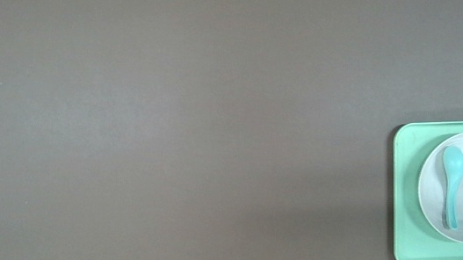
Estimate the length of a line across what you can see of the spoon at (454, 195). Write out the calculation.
Real size ≈ 15.0 cm
Edges: (454, 145), (454, 229)
Apparent size = 229 − 145 = 84 px
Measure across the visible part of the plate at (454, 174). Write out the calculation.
Real size ≈ 18.7 cm
Edges: (454, 135), (454, 241)
Apparent size = 241 − 135 = 106 px
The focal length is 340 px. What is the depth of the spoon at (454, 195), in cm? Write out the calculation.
Distance = focal length × real size / apparent size = 340 × 15.0 / 84 = 60.7 cm
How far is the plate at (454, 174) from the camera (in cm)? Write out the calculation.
Distance = focal length × real size / apparent size = 340 × 18.7 / 106 = 60.0 cm
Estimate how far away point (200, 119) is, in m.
0.61
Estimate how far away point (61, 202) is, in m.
0.61
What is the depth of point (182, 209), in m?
0.61
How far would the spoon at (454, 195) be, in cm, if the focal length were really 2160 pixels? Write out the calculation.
Distance = focal length × real size / apparent size = 2160 × 15.0 / 84 = 385.7 cm
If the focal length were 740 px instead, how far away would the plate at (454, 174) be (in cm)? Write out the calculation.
Distance = focal length × real size / apparent size = 740 × 18.7 / 106 = 130.5 cm
